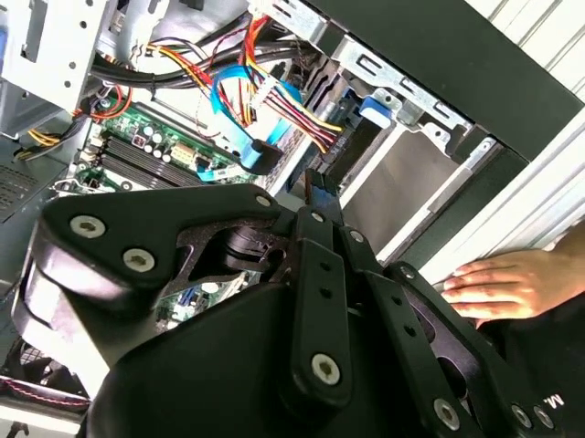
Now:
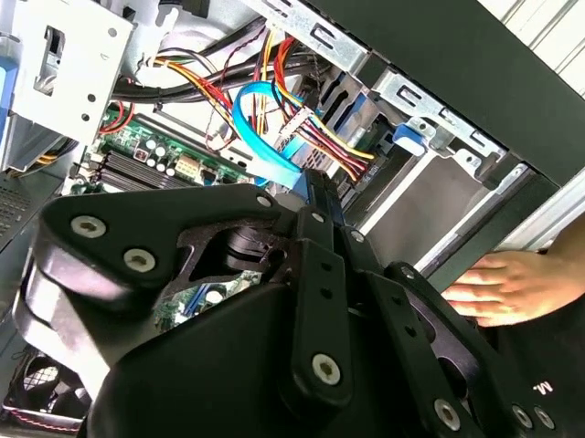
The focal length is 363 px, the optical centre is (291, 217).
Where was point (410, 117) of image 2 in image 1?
[374, 88]
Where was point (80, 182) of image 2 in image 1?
[83, 167]
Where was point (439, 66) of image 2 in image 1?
[394, 34]
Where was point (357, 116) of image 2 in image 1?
[331, 93]
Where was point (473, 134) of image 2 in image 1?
[436, 105]
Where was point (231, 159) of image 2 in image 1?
[226, 148]
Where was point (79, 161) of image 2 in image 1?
[81, 147]
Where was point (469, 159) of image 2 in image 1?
[438, 133]
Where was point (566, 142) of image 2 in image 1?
[530, 114]
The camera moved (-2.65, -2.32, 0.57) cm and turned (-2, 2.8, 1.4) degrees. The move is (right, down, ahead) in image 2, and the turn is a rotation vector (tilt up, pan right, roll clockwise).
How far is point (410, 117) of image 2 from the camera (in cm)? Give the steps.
Match in image 1: (374, 88)
Lens distortion: small
Corrected for the turn = (374, 88) rotated by (2, -2.8, -1.4) degrees = (353, 73)
Shift in x = 353 - 410 = -57 px
Pixels from centre = 353 - 291 = 62 px
Depth = (focal length * move right - pixels from centre * move ahead) / shift = (363 * (-2.65) - 62 * 0.57) / (-57) = (-961.95 - 35.34) / (-57) = -997.29 / (-57) = 17.5 cm
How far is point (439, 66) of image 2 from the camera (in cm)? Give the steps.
Match in image 1: (394, 34)
Lens distortion: small
Corrected for the turn = (394, 34) rotated by (2, -2.8, -1.4) degrees = (372, 18)
Shift in x = 372 - 439 = -67 px
Pixels from centre = 372 - 291 = 81 px
Depth = (focal length * move right - pixels from centre * move ahead) / shift = (363 * (-2.65) - 81 * 0.57) / (-67) = (-961.95 - 46.17) / (-67) = -1008.12 / (-67) = 15.0 cm
